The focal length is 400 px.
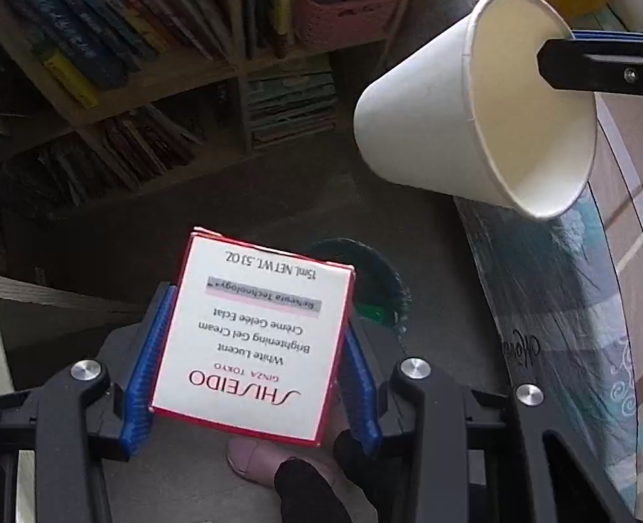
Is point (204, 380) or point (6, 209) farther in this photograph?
point (6, 209)

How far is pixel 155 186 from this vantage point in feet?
2.942

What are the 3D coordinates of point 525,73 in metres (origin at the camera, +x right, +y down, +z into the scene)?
(0.080, -0.066, 0.124)

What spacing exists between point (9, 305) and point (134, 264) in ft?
1.702

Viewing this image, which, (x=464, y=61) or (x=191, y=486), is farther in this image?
(x=191, y=486)

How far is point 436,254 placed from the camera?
0.996 metres

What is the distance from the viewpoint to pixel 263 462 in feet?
2.642

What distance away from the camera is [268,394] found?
8.4 centimetres

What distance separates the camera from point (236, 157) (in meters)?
0.940

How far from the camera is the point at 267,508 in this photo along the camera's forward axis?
82.5 centimetres

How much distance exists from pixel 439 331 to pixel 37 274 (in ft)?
3.042

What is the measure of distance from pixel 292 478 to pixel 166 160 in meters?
0.751

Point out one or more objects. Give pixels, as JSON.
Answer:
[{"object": "floor bin", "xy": [362, 273]}]

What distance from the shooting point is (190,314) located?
3.28 inches

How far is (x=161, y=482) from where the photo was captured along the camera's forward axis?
79.5 cm

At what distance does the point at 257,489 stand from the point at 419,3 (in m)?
1.115

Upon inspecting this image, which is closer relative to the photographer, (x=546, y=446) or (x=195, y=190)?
(x=546, y=446)

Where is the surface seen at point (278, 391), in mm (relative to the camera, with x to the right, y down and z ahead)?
(-9, 29, 84)
